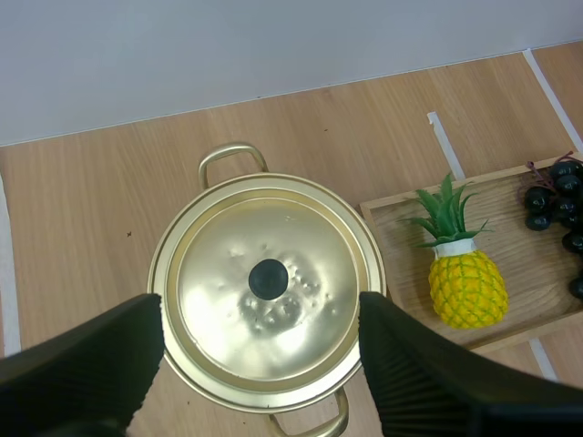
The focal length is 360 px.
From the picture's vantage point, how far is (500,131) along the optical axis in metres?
0.414

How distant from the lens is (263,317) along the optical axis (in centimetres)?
25.0

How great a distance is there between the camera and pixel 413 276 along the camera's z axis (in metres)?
0.341

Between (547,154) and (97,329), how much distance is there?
0.483 meters

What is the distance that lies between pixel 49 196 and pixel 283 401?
0.946 feet

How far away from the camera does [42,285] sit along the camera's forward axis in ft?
1.022

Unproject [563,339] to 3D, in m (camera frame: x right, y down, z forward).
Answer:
(0.262, 0.120, 0.346)

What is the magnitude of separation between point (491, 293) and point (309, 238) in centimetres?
15.5

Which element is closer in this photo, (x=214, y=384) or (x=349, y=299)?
(x=214, y=384)

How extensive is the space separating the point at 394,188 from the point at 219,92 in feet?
0.687

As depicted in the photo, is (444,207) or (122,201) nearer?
(444,207)

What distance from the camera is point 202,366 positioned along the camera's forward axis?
0.241m

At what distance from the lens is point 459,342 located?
328 millimetres

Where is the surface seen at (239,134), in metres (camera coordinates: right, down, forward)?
(-0.063, -0.089, 0.379)

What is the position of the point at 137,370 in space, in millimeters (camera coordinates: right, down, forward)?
(-46, 44, 101)

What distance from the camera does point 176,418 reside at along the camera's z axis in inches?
11.48

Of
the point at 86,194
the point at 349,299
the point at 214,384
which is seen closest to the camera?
the point at 214,384

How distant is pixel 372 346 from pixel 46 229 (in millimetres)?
341

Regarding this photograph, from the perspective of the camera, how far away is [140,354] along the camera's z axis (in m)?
0.104

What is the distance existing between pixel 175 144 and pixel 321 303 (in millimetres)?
227

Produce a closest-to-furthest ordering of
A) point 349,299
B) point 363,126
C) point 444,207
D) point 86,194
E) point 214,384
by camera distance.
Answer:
1. point 214,384
2. point 349,299
3. point 444,207
4. point 86,194
5. point 363,126

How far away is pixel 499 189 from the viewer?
38.0 cm

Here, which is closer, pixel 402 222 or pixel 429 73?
pixel 402 222
